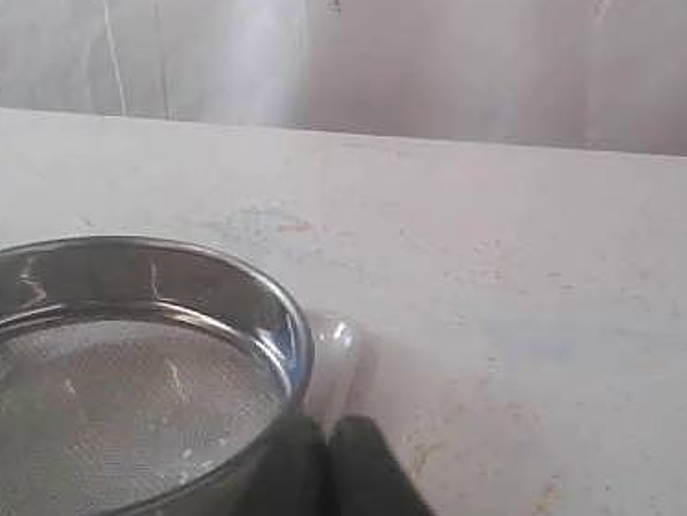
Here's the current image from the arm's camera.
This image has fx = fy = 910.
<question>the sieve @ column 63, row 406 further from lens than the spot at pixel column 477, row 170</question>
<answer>no</answer>
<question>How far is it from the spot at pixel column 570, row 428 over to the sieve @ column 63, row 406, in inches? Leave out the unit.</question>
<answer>9.4</answer>
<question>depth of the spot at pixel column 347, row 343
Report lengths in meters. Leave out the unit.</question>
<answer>0.481</answer>
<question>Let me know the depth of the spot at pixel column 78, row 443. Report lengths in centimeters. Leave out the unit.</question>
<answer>40.9</answer>
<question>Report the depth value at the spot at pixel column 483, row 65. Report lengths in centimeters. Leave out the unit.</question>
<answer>77.2</answer>
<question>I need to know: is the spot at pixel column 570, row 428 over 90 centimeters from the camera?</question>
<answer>no</answer>
